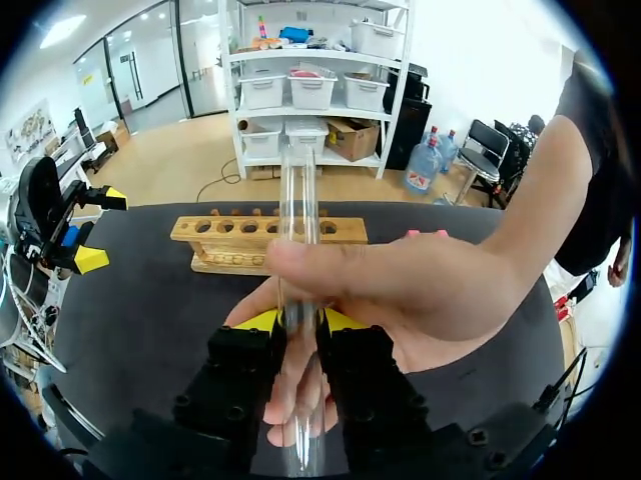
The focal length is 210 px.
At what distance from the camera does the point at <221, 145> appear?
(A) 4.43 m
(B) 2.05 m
(B) 2.05 m
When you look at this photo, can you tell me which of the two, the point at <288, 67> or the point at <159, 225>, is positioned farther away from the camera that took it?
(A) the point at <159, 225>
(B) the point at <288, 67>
(B) the point at <288, 67>
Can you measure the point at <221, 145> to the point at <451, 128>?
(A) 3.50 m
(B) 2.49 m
(B) 2.49 m
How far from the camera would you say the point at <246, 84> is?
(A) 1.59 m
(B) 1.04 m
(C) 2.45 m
(B) 1.04 m
